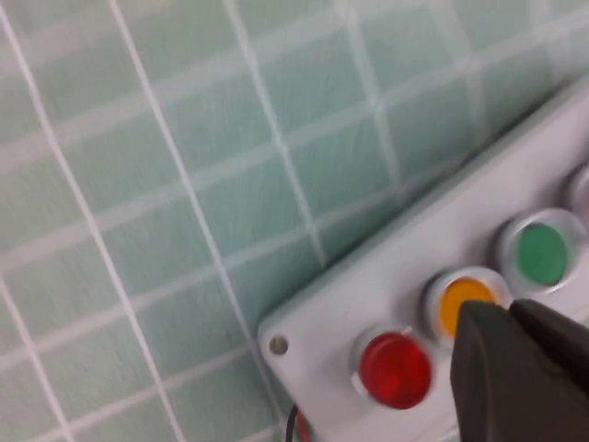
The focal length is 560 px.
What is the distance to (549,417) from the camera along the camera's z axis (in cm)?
7.6

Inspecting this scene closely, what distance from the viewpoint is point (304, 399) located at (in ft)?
0.688

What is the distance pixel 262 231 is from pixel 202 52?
0.289 feet

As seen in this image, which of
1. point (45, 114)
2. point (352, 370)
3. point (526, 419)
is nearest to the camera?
point (526, 419)

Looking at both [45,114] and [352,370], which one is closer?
[352,370]

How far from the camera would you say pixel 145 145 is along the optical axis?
10.34 inches

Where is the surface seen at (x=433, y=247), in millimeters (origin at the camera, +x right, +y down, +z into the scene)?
(54, 7, 209)

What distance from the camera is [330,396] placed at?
210 millimetres

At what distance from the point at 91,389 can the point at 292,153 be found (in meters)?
0.147

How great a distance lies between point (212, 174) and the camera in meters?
0.266

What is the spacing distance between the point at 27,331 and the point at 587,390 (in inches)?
9.70

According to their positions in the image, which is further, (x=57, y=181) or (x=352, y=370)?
(x=57, y=181)

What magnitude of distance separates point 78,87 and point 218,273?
0.107 metres

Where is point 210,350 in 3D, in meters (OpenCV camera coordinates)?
(-0.038, 0.059, 0.270)

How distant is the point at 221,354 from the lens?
0.886 feet

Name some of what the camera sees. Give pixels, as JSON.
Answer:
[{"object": "yellow button", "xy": [456, 302]}]

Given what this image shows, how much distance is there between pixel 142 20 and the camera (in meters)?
0.257

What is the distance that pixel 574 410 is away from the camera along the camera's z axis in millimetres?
78
